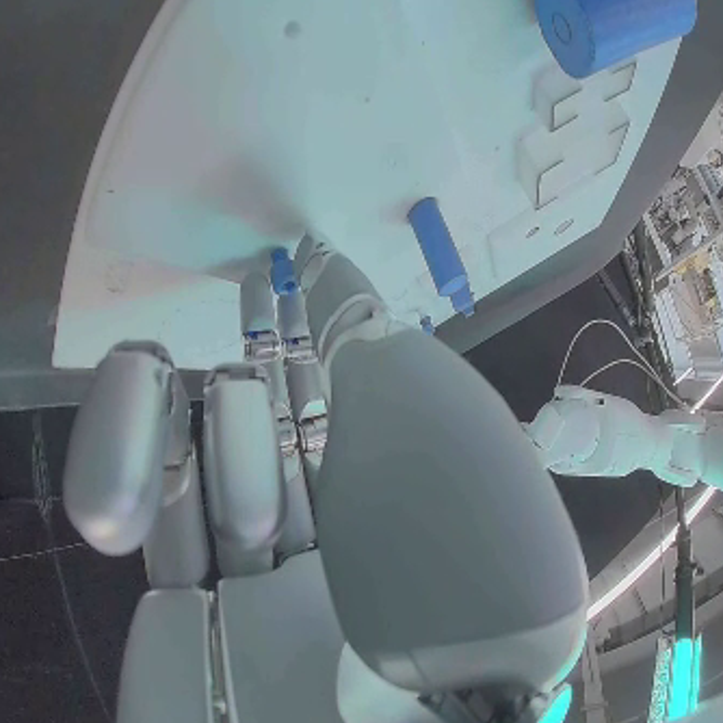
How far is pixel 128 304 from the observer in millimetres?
125

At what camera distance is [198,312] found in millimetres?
162

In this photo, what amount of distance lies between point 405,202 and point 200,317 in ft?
0.441

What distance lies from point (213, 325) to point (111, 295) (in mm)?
73

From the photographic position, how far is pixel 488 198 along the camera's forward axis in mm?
167

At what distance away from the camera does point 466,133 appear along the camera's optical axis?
117 millimetres

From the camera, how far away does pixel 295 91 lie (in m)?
0.076

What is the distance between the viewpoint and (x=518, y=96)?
10.3 centimetres

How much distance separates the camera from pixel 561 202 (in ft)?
0.629

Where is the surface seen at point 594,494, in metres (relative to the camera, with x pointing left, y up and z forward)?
(-0.779, -0.356, 0.752)

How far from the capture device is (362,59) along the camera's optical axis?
0.075 m

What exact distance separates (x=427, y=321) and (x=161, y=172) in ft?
0.865

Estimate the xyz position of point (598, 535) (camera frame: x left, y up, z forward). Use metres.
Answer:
(-0.807, -0.475, 0.729)

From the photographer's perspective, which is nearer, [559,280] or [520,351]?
[559,280]

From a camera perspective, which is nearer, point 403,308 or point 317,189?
point 317,189

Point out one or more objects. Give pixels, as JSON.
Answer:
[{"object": "small blue peg", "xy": [282, 269]}]

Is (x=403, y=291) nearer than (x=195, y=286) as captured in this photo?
No

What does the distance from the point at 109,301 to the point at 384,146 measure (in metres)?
0.146
